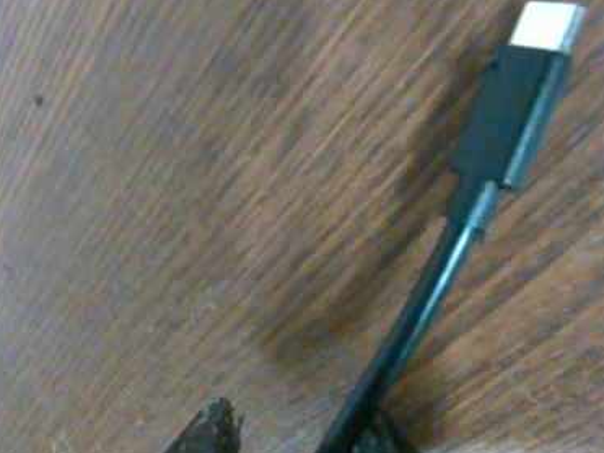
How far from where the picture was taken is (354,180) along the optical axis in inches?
3.92

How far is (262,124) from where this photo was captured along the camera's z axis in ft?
0.349

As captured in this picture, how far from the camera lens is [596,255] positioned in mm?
83

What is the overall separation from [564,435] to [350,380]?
1.53 inches

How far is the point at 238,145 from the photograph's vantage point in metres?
0.110

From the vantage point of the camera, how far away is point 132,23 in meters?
0.118

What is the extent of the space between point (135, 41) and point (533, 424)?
11.2 cm

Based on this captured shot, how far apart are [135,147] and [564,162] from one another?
0.089 meters

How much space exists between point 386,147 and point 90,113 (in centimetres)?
7.5

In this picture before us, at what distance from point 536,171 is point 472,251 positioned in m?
0.017

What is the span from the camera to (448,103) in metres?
0.089

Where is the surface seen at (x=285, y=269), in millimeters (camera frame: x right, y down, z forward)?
(-3, 9, 109)

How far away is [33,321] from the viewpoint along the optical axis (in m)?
0.150

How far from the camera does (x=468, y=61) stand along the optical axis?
0.087m

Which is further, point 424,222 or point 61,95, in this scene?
point 61,95

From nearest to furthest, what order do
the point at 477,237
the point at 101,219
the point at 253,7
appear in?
the point at 477,237
the point at 253,7
the point at 101,219

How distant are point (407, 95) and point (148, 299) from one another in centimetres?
7.7

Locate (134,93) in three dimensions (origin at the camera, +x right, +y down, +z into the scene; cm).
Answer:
(-3.8, -3.0, 12.0)

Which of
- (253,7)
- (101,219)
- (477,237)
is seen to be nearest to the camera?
(477,237)

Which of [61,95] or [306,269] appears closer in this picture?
[306,269]

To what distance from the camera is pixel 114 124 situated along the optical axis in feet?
0.409

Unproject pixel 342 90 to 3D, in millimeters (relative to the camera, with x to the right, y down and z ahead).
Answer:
(8, -25, 98)

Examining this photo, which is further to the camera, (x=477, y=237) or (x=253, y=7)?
(x=253, y=7)
